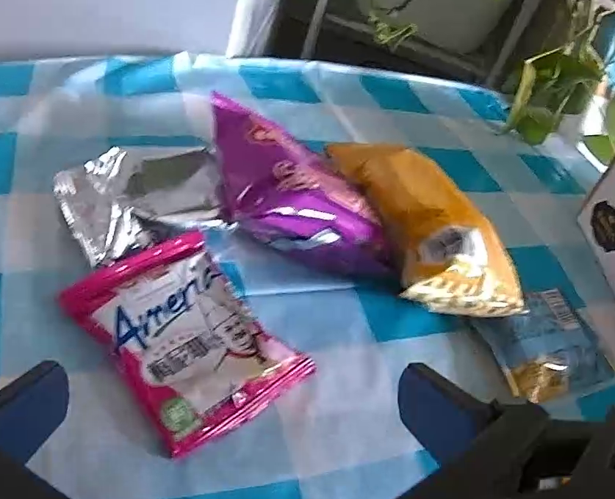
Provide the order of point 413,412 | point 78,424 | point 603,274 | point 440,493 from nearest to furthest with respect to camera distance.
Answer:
point 440,493, point 413,412, point 78,424, point 603,274

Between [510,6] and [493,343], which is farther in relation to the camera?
[510,6]

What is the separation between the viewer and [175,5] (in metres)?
0.394

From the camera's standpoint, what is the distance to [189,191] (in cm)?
25.4

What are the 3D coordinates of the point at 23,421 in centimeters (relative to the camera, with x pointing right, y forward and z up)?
(-6.0, 10.3, -3.8)

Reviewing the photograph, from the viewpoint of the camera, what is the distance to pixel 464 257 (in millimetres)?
237

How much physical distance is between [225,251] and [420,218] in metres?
0.097

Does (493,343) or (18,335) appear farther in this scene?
(493,343)

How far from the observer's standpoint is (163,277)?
22.9 cm

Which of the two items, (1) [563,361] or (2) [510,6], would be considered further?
(2) [510,6]

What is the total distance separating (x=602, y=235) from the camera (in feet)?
1.196

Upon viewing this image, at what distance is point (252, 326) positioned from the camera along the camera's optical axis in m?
0.226

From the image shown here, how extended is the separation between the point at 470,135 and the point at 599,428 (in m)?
0.402

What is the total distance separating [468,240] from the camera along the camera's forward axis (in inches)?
9.58

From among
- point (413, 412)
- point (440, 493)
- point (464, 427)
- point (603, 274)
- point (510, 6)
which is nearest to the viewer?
point (440, 493)

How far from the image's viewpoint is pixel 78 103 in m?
0.332

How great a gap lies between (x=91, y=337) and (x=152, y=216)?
0.061 m

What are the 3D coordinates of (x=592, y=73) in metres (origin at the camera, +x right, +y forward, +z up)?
(0.256, 0.419, 0.151)

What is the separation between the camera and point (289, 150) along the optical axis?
24.9cm

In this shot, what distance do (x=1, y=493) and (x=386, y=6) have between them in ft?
2.343

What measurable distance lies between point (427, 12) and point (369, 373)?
1.835 feet

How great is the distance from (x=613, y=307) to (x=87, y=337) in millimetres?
330

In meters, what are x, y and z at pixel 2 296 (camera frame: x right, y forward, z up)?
(-0.133, 0.214, -0.022)
